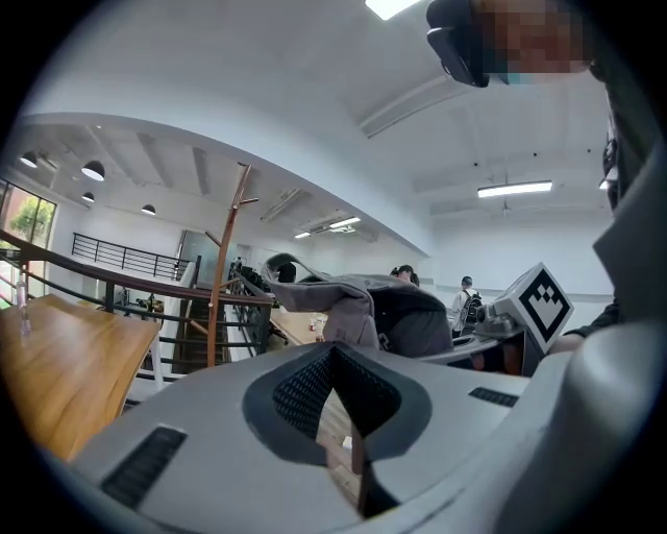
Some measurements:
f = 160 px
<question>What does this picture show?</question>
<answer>It shows a wide-angle view from a grey gripper in a white-walled indoor space with a wooden table, dark railings and several people.</answer>
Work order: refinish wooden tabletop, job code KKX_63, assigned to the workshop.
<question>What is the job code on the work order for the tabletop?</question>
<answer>KKX_63</answer>
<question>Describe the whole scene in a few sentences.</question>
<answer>A fisheye view looks over a grey gripper into a bright room with white walls and ceiling lights. A wooden table stands on the left beside a dark railing and a wooden pole with short pegs, and a grey bag or piece of fabric lies near the middle. A few people are in the room, including one in the background wearing a backpack.</answer>
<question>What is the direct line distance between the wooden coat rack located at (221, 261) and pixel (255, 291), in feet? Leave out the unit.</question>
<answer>4.1</answer>
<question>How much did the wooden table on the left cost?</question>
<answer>The photo can't tell me that.</answer>
